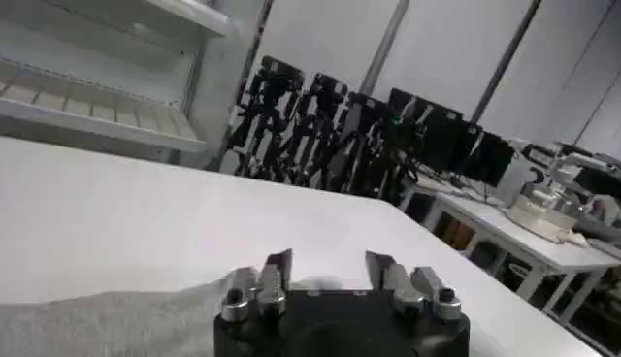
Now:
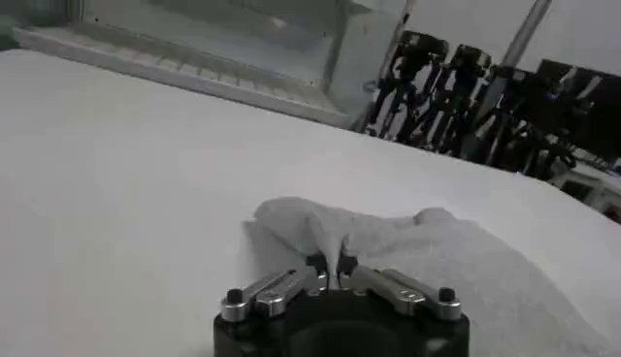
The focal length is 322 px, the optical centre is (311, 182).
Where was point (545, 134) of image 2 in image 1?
[397, 152]
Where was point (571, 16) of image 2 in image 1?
[409, 54]
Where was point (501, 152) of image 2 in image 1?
[363, 169]
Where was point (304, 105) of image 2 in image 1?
[154, 131]
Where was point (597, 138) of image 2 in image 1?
[433, 155]
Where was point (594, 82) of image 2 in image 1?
[428, 110]
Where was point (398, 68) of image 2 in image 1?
[261, 93]
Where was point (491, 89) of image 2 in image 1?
[350, 114]
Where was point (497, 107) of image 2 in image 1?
[356, 130]
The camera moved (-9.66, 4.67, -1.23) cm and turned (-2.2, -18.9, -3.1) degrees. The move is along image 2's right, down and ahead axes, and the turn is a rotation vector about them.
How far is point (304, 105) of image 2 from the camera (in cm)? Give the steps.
Match in image 1: (154, 131)
Lens distortion: small
Without the rotation = (154, 131) rotated by (2.2, 18.9, 3.1) degrees = (273, 119)
Disparity in x = 273 - 304 = -31 px
Pixels from centre = 273 - 311 = -38 px
Depth = (focal length · move right - pixels from centre · move ahead) / disparity = (322 · (-9.66) - (-38) · (-1.23)) / (-31) = (-3110.52 - 46.74) / (-31) = -3157.26 / (-31) = 101.8 cm
